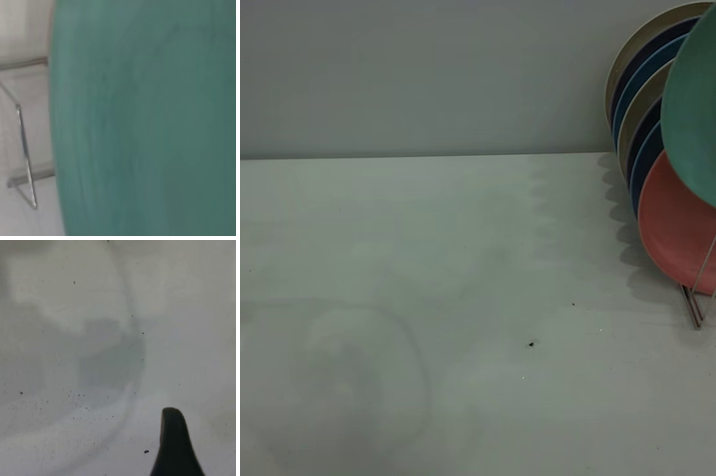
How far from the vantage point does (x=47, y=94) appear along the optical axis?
1.180 ft

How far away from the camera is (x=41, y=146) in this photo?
363 millimetres

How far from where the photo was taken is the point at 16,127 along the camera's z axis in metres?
0.355

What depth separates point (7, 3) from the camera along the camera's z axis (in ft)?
1.127

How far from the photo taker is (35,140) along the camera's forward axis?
1.184 feet

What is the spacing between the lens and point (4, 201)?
35.8 centimetres

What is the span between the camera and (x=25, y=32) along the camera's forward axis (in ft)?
1.147

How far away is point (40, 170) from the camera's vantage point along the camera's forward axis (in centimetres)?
36.4

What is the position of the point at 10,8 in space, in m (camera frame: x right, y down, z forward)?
(-0.077, -0.078, 0.344)

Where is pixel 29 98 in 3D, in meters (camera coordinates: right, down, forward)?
(-0.067, -0.014, 0.356)

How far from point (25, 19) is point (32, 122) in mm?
76

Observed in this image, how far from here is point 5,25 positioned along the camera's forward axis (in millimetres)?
345

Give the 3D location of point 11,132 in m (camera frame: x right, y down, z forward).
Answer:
(-0.080, 0.011, 0.354)
